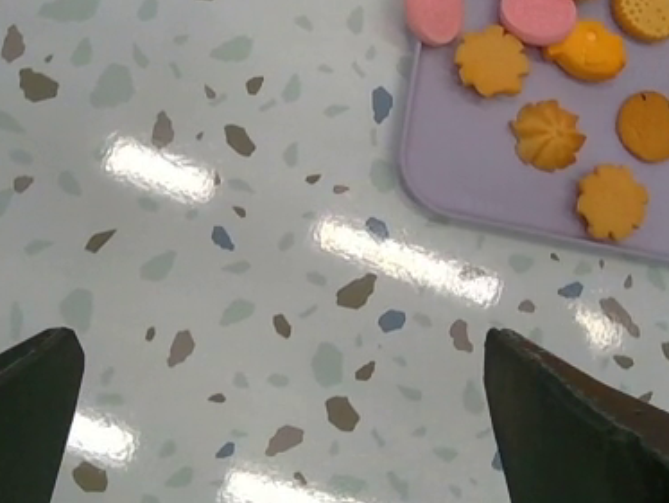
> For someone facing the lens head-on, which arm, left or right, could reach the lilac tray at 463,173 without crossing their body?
left
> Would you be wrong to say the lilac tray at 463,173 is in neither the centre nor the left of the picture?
no
